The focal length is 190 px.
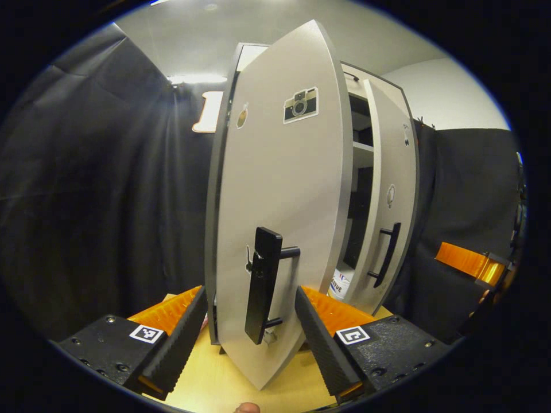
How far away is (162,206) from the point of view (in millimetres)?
690

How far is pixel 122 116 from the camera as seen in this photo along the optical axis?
36.3 centimetres

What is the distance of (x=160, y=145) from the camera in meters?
0.652

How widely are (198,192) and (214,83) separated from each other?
0.651 metres

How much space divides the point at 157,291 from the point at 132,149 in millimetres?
677

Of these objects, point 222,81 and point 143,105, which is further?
point 222,81

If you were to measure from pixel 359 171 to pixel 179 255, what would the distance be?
0.831 metres

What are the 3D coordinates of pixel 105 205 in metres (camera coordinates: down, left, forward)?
(-0.006, 0.511, 0.381)

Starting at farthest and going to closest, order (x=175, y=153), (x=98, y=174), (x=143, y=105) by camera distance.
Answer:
(x=175, y=153), (x=143, y=105), (x=98, y=174)

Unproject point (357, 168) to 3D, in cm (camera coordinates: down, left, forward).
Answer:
(-14.6, -28.4, 57.1)

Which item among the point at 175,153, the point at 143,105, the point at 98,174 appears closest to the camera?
the point at 98,174

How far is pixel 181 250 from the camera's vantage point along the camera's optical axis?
71.8 centimetres

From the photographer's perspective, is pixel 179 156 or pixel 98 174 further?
pixel 179 156

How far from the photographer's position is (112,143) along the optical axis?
1.178 ft

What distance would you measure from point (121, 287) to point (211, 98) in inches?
40.05

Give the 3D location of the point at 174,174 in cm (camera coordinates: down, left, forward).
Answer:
(-16.2, 42.8, 69.1)

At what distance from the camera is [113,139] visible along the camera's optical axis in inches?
14.17

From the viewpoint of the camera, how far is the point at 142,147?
539mm

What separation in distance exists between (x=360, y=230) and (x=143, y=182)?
0.853 meters

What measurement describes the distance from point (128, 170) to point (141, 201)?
6.82 inches

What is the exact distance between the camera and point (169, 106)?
0.643m

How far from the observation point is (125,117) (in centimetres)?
38.0

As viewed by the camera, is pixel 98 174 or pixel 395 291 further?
pixel 395 291
